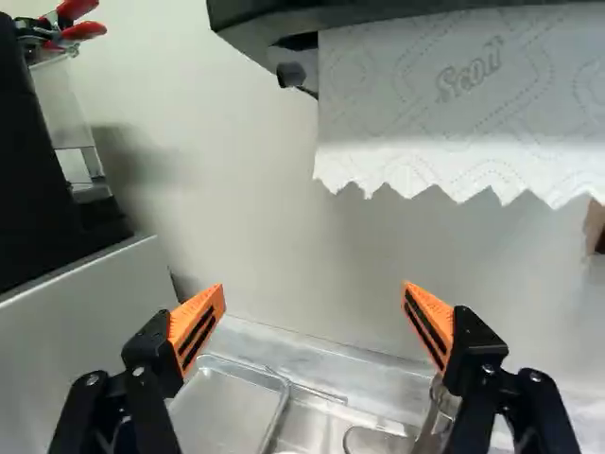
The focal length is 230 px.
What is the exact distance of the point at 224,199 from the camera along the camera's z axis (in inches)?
15.93

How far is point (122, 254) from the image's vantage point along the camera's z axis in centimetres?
34.4

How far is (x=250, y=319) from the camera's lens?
501 mm

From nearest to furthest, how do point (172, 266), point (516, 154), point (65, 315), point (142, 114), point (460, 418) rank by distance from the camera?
point (460, 418)
point (516, 154)
point (65, 315)
point (142, 114)
point (172, 266)

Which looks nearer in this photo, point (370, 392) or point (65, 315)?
point (65, 315)

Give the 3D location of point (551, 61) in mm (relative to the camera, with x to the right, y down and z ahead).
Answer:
(110, -80, 97)

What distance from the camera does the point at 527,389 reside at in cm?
9.5

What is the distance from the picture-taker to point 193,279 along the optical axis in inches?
20.14

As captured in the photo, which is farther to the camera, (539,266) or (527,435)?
(539,266)

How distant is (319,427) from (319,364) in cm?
9.9

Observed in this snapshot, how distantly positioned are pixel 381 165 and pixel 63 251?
0.418 metres

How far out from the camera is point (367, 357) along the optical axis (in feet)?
1.371

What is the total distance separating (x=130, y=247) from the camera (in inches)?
13.93

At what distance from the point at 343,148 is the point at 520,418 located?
15.8 cm

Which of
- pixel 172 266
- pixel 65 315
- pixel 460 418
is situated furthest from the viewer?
pixel 172 266

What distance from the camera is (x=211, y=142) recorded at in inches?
14.59

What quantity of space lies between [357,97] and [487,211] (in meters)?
0.256

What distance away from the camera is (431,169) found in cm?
11.9

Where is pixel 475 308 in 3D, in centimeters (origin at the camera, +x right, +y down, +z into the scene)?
(24.5, 10.8, 33.5)

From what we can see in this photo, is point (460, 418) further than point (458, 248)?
No

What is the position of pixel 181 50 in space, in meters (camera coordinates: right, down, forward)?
(-0.191, -0.275, 0.328)

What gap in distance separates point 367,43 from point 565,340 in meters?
0.460

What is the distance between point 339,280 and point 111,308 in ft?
1.158
